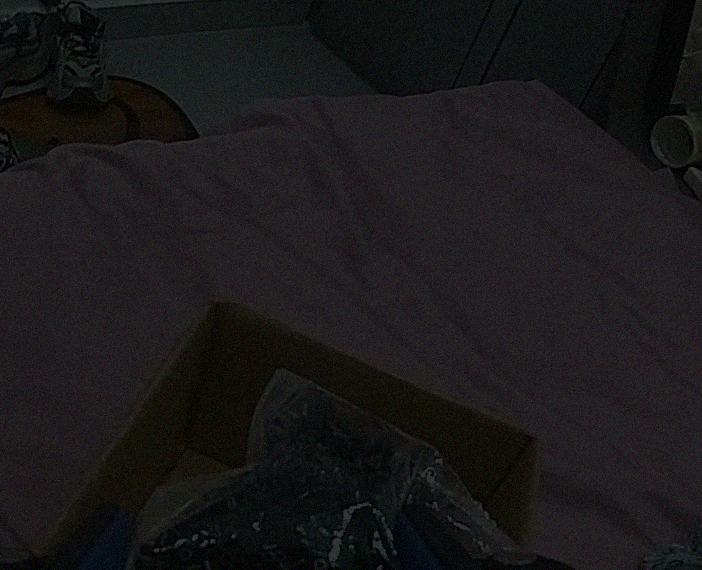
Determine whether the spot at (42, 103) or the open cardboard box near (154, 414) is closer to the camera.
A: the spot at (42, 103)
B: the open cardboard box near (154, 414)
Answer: B: the open cardboard box near (154, 414)
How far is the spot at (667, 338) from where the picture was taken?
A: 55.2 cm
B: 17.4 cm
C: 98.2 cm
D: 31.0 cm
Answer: A: 55.2 cm
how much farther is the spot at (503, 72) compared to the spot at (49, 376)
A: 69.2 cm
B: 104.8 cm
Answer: B: 104.8 cm
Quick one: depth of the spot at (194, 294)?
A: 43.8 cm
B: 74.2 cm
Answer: A: 43.8 cm
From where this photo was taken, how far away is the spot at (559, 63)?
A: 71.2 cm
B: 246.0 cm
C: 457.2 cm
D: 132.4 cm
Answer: D: 132.4 cm
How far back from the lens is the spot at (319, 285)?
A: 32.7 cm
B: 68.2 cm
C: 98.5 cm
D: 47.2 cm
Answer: D: 47.2 cm
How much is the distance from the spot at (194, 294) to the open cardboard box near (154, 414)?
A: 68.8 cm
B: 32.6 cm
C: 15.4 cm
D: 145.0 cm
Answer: C: 15.4 cm
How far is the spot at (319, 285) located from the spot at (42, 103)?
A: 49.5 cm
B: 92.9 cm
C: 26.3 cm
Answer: B: 92.9 cm
